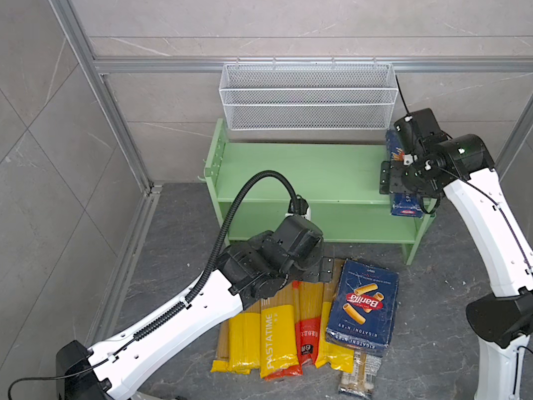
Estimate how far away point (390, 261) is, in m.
1.038
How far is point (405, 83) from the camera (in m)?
0.991
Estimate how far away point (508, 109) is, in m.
1.047
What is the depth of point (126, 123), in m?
1.081
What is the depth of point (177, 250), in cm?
105.5
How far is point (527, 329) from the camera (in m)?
0.557
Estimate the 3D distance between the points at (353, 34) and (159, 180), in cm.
79.0
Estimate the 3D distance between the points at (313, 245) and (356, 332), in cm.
35.3
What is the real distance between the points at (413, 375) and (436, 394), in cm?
5.9
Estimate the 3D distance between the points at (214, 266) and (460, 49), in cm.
82.5
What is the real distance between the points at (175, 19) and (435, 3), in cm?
60.6
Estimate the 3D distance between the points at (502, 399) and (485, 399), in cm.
3.5
